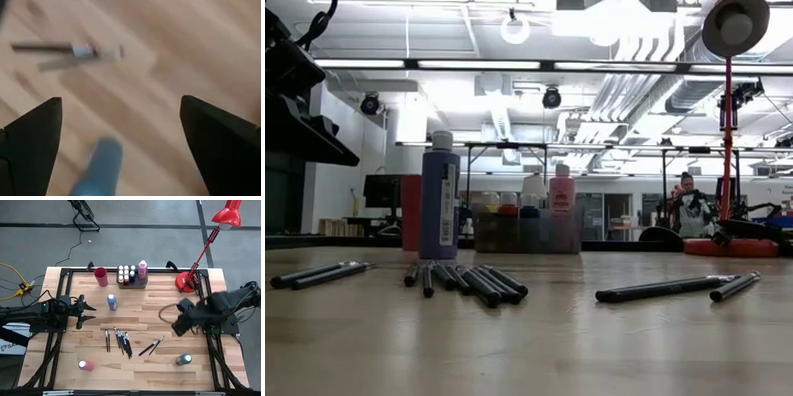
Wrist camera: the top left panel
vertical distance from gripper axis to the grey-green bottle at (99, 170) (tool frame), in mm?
165 down
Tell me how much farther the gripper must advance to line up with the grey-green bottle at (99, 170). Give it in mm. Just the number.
134
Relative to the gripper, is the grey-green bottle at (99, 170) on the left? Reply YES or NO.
YES
